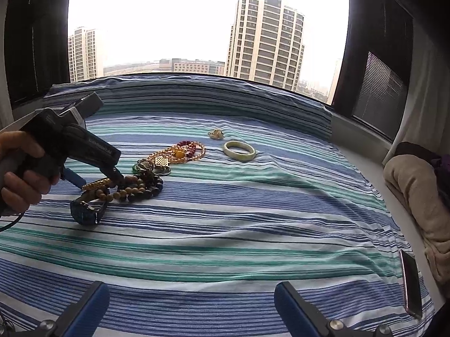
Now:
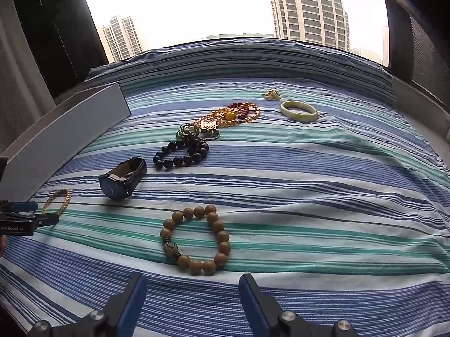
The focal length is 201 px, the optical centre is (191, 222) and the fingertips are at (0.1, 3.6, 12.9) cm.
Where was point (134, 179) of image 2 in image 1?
[103, 208]
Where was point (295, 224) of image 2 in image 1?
[233, 246]
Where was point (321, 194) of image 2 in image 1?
[254, 223]
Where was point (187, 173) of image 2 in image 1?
[144, 204]
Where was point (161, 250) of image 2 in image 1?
[128, 267]
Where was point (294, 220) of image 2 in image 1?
[233, 243]
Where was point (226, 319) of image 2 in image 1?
[189, 317]
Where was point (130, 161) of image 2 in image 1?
[95, 190]
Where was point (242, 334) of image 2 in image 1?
[204, 327]
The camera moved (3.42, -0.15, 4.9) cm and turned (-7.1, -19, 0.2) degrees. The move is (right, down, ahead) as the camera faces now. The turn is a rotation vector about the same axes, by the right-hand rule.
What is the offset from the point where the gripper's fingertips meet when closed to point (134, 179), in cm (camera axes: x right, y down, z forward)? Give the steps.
Same point in image 1: (103, 208)
Lens distortion: too large to triangulate
Depth by eye ~ 23.9 cm
Right of the camera ~ -7.0 cm
Down from the camera ~ -5.3 cm
From the fingertips = (right, down, depth) - fingertips = (-7.0, -5.3, 23.9) - (0.1, 3.6, 12.9) = (-7.1, -8.9, 11.0) cm
Would the fingertips close on that exact spot? no
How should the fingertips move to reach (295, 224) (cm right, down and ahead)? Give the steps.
Same point in image 1: (233, 246)
Lens distortion: too large to triangulate
Depth by eye ~ 17.5 cm
Right of the camera ~ 10.0 cm
Down from the camera ~ 0.2 cm
From the fingertips = (right, down, depth) - fingertips = (10.0, 0.2, 17.5) - (0.1, 3.6, 12.9) = (9.9, -3.4, 4.6) cm
Would the fingertips close on that exact spot? no
